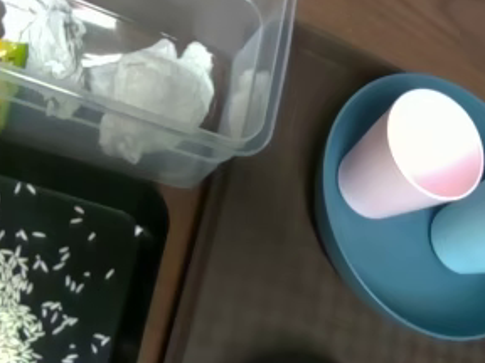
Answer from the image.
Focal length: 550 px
the pink cup at pixel 410,168 → the brown tray at pixel 275,321 length: 13.6 cm.
estimated width of the pink cup: 9.4 cm.
camera depth of the pink cup: 35.7 cm.
